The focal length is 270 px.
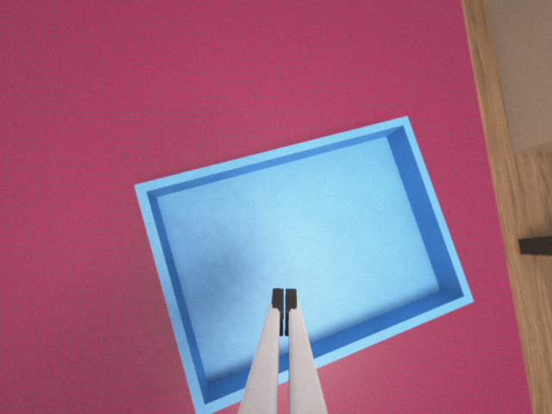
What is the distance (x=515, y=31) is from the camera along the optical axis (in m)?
1.33

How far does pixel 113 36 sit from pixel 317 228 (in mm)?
285

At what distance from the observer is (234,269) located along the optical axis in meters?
0.26

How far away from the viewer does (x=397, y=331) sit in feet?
0.80

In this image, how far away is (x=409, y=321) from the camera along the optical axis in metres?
0.25

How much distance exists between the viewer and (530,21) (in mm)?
1260

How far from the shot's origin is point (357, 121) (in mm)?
303

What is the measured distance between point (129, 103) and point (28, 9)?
0.438 feet

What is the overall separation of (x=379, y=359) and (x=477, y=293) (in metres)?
0.14

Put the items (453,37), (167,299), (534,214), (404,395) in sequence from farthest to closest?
1. (534,214)
2. (453,37)
3. (404,395)
4. (167,299)

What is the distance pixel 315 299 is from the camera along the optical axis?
0.27 m

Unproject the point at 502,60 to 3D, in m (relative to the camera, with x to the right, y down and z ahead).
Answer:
(1.179, -0.762, 1.399)

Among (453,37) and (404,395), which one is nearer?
(404,395)

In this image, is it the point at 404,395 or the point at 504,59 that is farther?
the point at 504,59

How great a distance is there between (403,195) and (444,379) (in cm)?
19.8

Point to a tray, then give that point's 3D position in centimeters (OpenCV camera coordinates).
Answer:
[307,238], at (3.2, 3.2, 27.4)

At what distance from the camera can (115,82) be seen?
267mm

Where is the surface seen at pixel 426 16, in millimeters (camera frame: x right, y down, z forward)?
(189, -238, 337)
